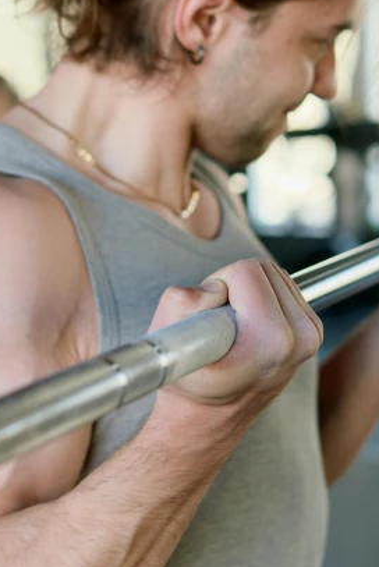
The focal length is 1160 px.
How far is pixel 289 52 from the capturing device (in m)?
1.10

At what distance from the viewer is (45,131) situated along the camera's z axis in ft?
3.39

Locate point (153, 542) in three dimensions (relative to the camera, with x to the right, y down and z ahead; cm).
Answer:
(-3, 19, 84)

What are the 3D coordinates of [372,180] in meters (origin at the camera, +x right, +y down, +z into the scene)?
(0.68, -0.38, 4.34)

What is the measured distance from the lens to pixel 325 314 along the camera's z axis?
5.02m

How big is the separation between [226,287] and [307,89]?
494 mm

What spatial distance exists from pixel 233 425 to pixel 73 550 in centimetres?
14

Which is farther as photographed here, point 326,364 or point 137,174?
point 326,364

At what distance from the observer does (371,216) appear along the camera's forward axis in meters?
4.64

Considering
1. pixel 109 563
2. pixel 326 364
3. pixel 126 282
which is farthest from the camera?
pixel 326 364

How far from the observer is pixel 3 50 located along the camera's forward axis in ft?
18.2

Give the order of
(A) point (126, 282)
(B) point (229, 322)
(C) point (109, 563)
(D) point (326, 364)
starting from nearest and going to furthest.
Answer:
(B) point (229, 322) → (C) point (109, 563) → (A) point (126, 282) → (D) point (326, 364)

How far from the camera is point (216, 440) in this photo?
30.8 inches

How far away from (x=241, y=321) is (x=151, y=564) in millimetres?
254

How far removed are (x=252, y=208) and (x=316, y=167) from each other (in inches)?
74.1

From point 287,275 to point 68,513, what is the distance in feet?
0.75

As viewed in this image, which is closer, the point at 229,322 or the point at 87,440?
the point at 229,322

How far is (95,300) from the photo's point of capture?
928 mm

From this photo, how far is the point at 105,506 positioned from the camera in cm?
79

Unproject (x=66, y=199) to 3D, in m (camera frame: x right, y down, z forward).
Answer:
(-0.10, -0.07, 0.95)

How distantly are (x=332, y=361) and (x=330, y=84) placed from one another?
0.37 metres

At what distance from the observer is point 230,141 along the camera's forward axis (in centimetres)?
114

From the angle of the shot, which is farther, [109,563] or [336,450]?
[336,450]
